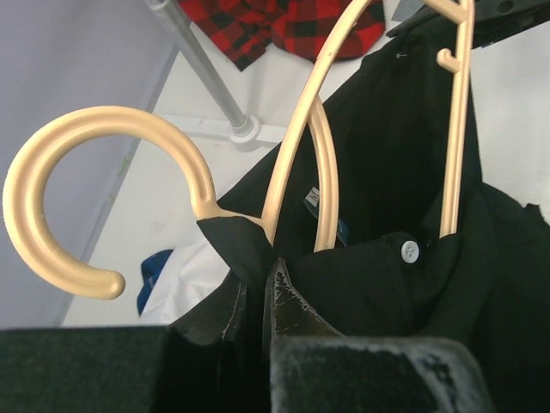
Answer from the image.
camera to pixel 78,33 longer than camera to pixel 179,99?
no

Looking at this photo, what's the depth of pixel 263,135 in cm?
53.0 centimetres

How far is pixel 264,93 beyond pixel 106,292 as seen from the camera in cm?
46.9 centimetres

Is pixel 443,222 at less than 10 centimetres from the camera?
no

What's the length of the vector from pixel 263,135 to pixel 179,99 in cm?
21.9 centimetres

What's the camera's distance to pixel 403,312 in cm?
15.0 centimetres

